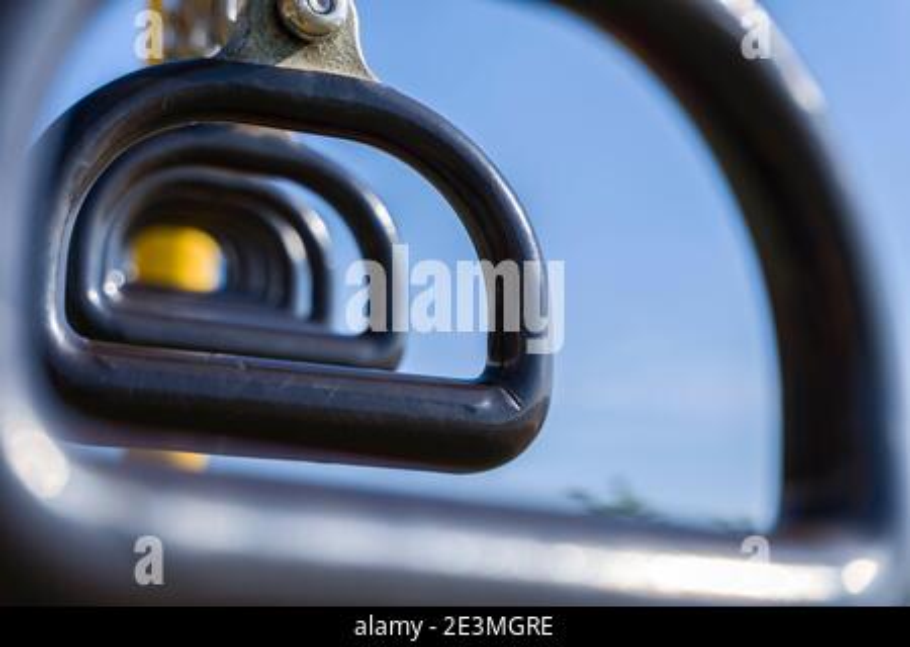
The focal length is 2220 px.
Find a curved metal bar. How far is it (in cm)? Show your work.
Position in the image: (269, 385)
Edges: (51, 158), (540, 417)
Apparent span = √((540 − 51)² + (417 − 158)²) = 553 px
Actual span ≈ 18.0 cm
Depth = focal length × actual span ÷ apparent span = 2220 × 18.0 ÷ 553 = 72.3 cm
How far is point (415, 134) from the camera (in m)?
0.745
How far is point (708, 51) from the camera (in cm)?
79.5
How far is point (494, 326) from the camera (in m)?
0.744
